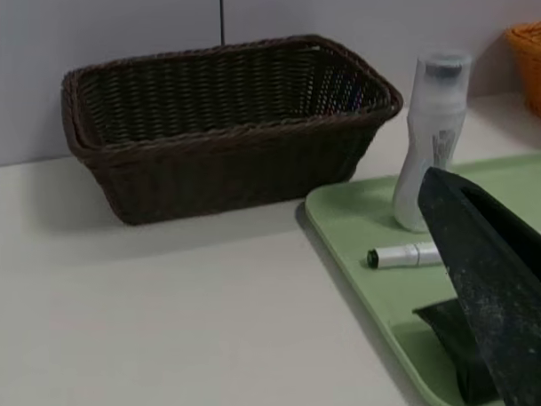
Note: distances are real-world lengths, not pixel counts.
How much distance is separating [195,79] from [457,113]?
278 mm

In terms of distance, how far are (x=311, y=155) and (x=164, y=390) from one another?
24.3 centimetres

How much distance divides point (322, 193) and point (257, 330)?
0.570ft

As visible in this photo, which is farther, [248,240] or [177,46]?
[177,46]

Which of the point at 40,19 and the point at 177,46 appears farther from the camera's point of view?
the point at 177,46

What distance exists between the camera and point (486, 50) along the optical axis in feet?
2.410

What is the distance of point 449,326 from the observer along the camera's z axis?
38.2 cm

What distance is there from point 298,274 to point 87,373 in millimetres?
186

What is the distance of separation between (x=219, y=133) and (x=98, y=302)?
16.8 cm

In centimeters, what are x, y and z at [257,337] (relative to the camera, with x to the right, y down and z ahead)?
(-1.2, 9.7, 41.9)

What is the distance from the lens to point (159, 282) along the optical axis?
0.463m

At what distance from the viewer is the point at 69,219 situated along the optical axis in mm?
536

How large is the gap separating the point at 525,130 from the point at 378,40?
0.613 feet

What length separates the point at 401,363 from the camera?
395 millimetres

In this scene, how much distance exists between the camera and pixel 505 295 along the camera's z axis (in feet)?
0.328

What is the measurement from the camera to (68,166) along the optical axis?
622 millimetres

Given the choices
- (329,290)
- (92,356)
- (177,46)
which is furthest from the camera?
(177,46)

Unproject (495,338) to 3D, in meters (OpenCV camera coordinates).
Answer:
(0.036, 0.022, 0.104)

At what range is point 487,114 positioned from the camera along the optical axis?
72.5 cm

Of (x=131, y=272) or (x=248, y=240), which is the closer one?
(x=131, y=272)

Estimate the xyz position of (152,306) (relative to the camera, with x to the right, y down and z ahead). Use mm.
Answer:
(-93, 81, 441)

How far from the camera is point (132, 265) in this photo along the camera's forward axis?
48.2cm

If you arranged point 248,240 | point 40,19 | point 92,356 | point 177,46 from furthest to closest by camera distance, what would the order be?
point 177,46, point 40,19, point 248,240, point 92,356
